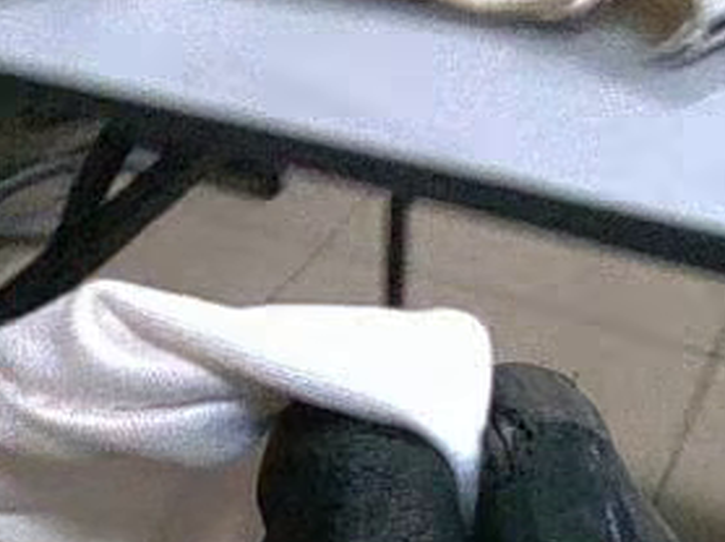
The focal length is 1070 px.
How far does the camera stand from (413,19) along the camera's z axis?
1.225 feet

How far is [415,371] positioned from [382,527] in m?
0.01

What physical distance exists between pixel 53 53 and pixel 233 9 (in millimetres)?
66

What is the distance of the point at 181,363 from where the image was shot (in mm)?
83

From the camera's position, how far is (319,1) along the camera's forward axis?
1.276 feet

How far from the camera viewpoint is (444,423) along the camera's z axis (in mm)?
74

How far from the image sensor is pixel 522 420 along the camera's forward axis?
0.08 m

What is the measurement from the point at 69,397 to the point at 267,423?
2.4 centimetres

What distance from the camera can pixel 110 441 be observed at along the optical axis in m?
0.09

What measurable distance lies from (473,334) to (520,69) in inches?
10.67

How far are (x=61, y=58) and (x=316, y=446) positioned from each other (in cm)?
32.0

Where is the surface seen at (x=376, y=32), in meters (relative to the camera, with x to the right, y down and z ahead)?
(0.005, -0.081, 0.367)

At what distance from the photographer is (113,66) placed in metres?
0.36

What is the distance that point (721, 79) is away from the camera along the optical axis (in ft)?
1.08

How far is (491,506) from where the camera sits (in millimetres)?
71

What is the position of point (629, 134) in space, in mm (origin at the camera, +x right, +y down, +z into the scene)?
(77, -39, 310)

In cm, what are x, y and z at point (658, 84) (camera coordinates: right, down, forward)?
(9.1, -5.7, 33.1)
